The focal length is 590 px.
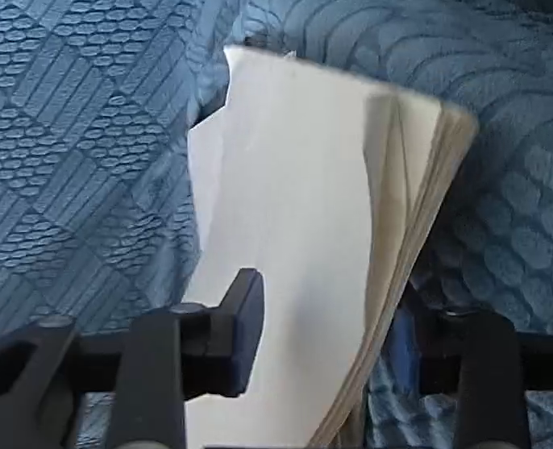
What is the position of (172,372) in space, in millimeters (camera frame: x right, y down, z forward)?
(-14, 21, 80)

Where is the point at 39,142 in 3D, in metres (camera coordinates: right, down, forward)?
(-0.174, -0.056, 0.407)

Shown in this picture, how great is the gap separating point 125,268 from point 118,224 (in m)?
0.042

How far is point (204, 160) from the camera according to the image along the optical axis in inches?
14.05

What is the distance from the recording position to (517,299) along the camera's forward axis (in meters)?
0.121

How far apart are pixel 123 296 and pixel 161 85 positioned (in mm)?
190

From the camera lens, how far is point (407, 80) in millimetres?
150

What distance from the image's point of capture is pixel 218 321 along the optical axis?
0.102 metres

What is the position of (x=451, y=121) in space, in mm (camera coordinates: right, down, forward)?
(34, -20, 112)

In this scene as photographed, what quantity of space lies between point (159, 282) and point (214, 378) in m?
0.401

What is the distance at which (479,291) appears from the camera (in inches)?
5.08

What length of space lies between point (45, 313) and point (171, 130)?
0.198 metres

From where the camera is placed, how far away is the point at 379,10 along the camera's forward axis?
0.563 feet

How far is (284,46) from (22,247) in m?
0.320

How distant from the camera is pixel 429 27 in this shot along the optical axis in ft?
0.513

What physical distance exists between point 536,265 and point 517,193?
0.016 metres

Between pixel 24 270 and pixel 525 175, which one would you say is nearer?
pixel 525 175

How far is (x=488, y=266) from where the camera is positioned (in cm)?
12.7

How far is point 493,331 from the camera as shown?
8.9cm
